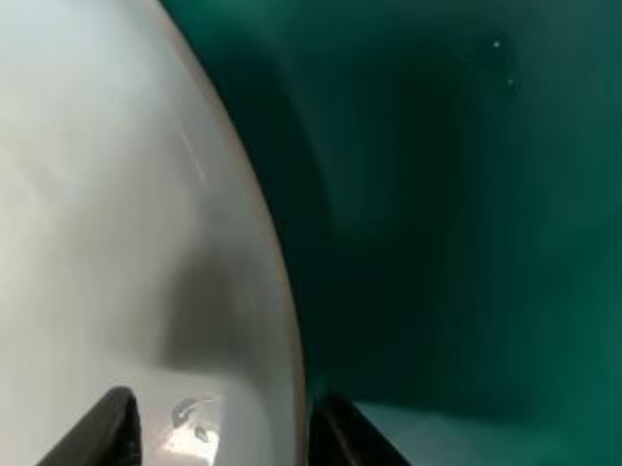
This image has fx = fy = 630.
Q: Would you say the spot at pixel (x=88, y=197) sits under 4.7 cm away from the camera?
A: no
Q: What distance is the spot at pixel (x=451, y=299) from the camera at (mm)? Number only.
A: 104
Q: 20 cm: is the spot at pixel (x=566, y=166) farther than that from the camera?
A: no
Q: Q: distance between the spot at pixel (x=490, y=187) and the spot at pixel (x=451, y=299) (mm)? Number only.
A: 19
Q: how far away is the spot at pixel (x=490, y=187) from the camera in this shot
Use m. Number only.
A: 0.099
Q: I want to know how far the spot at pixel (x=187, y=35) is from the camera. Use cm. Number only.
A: 9.8
